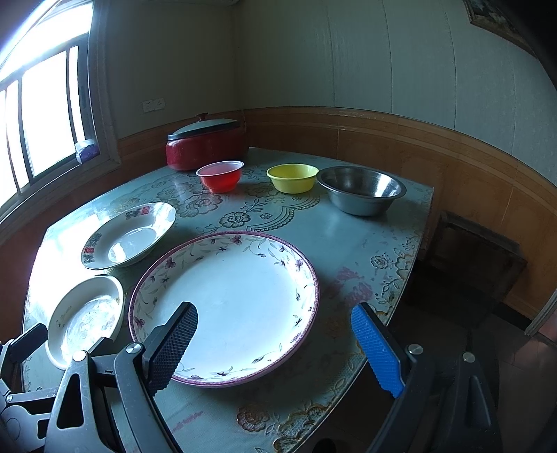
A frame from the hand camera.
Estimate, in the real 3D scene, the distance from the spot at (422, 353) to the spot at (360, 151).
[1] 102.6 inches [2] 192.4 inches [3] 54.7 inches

3

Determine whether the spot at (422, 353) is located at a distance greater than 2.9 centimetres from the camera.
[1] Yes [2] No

1

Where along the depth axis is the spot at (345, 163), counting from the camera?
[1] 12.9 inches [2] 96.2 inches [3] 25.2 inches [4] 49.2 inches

3

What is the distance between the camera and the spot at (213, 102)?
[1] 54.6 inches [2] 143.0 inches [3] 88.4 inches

1

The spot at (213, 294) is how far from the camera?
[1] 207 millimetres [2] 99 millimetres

1

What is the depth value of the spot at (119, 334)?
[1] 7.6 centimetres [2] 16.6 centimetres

2

